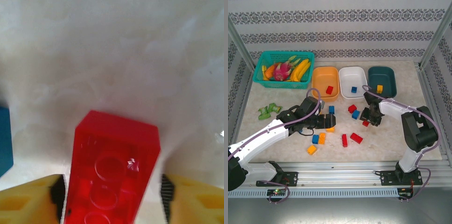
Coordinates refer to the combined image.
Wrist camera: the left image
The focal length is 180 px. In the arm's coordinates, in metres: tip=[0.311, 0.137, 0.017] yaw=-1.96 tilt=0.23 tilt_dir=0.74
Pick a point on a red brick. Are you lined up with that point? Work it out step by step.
Red brick: at (112, 163)
Spot straight below the gripper: (113, 183)
Error right in the image ≈ 0.003 m
Error up in the image ≈ 0.023 m
Image right, in the arm's axes = (cos(yaw), sin(yaw)) = (cos(-1.96), sin(-1.96)) = (-0.379, -0.925)
Image up, in the arm's axes = (-sin(yaw), cos(yaw)) = (0.925, -0.379)
Move = error right × image right + error up × image up = 0.003 × (-0.379, -0.925) + 0.023 × (0.925, -0.379) = (0.020, -0.011) m
Goal = tip + move = (0.311, 0.137) + (0.020, -0.011) = (0.331, 0.126) m
Distance to move = √(0.020² + (-0.011)²) = 0.023 m
Lined up (within 0.02 m)? 0.023 ≥ 0.02, so no
